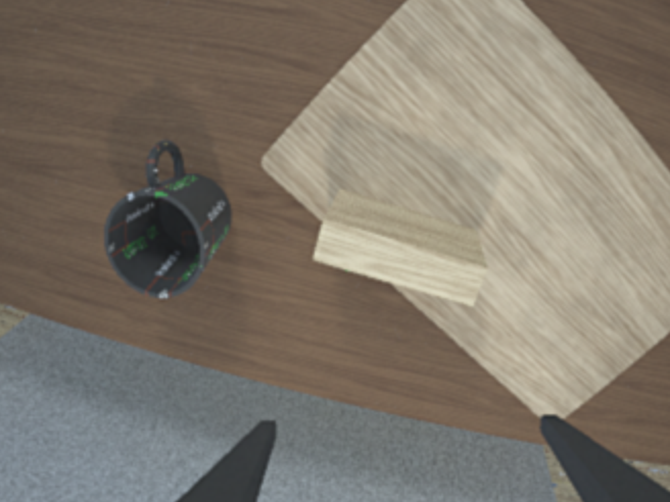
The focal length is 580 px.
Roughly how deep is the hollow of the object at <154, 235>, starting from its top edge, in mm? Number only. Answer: 94
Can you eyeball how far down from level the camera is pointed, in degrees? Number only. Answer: 69
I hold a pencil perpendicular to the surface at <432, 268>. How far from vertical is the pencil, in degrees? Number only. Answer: 0
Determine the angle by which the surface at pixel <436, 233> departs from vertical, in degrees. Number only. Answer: 0
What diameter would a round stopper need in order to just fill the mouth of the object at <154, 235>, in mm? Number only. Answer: 87
